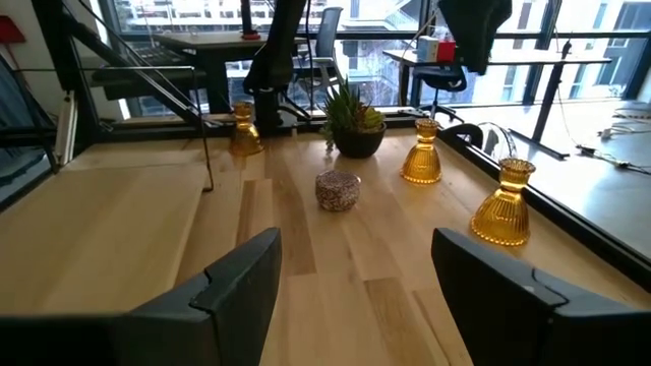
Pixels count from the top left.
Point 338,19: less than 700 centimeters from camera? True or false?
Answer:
True
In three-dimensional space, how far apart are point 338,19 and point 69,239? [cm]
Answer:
Approx. 346.5 centimeters
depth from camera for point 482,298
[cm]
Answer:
Approx. 7.8 centimeters
